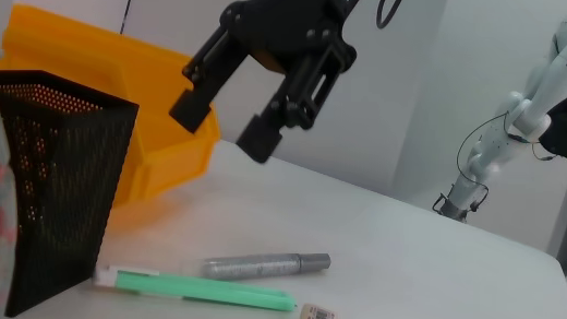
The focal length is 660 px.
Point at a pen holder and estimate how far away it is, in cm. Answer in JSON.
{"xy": [68, 130], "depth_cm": 33.4}
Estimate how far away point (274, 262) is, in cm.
47.3
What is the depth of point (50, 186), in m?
0.336
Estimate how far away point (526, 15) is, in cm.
242.3
